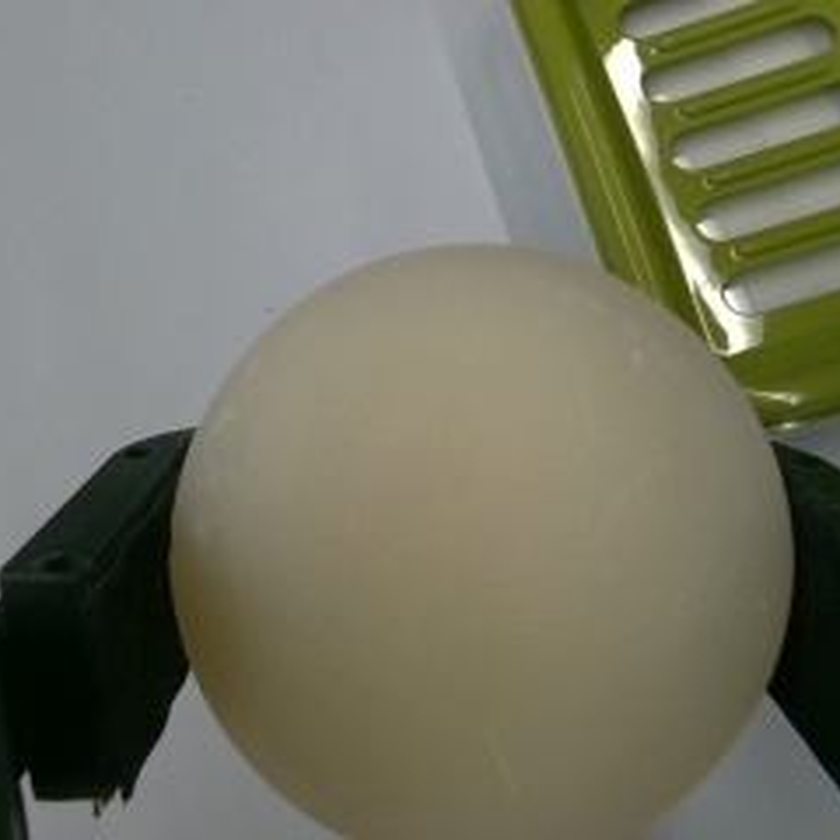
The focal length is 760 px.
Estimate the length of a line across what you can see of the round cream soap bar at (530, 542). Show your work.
Physical size ~ 6.4 cm
Edges: (173, 542), (789, 542)
Size in pixels = 789 - 173 = 616 px
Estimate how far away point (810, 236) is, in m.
0.156
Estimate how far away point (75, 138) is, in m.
0.202
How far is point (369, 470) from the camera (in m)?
0.073
